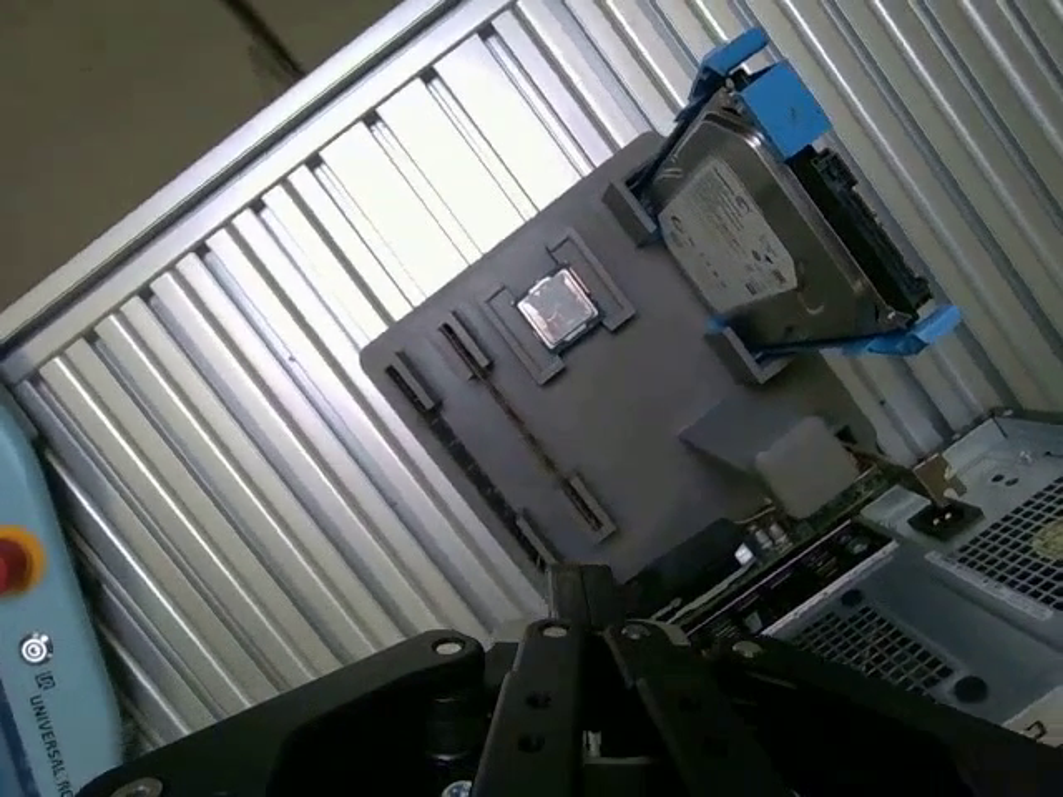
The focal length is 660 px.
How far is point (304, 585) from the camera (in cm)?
37.7
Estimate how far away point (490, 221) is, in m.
0.36
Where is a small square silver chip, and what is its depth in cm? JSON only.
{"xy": [558, 308], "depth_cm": 34.5}
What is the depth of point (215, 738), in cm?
8.4
